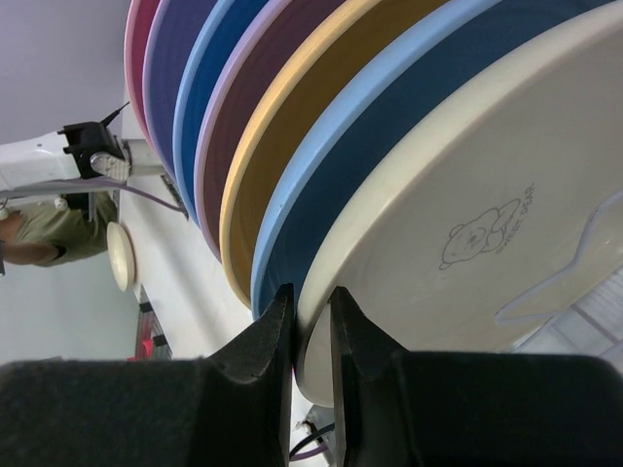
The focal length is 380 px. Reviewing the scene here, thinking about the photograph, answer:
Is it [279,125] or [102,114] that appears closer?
[279,125]

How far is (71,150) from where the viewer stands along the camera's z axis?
1.869ft

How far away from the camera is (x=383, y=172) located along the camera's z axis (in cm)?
9.3

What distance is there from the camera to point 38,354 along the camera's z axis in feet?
7.229

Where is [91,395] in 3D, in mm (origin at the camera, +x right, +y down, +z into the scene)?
(-19, 13, 32)

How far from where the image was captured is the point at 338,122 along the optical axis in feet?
0.307

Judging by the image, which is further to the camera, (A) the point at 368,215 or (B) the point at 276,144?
(B) the point at 276,144

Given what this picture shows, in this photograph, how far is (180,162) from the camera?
159 millimetres

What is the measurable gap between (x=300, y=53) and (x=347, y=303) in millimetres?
73

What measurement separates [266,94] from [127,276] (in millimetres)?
1069

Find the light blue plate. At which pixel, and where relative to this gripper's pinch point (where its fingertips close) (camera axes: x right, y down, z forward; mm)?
(389, 126), offset (24, -56, -35)

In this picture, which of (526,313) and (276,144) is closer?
(276,144)

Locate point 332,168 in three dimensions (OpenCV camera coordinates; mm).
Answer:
(5, -20, 116)

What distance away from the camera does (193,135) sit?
151mm

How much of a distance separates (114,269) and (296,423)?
88.7 centimetres

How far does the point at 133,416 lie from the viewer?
0.102 feet

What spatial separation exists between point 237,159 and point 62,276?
301.7cm

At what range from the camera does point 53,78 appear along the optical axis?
0.774 meters
